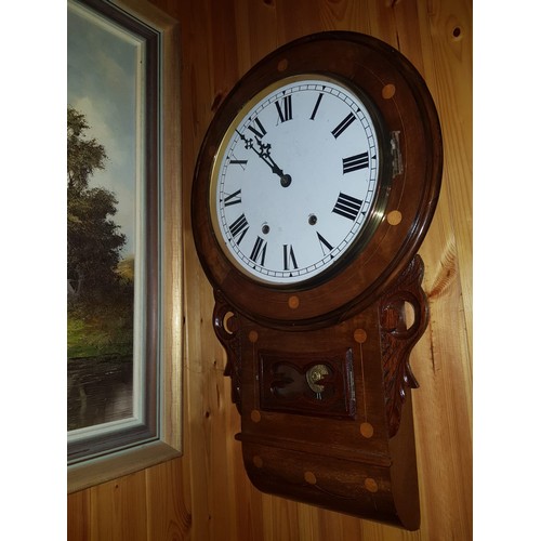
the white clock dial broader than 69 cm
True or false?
false
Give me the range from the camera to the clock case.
About 104.6 cm from the camera.
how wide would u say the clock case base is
Looks like 26.2 cm.
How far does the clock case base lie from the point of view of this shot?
It's 103.5 cm away.
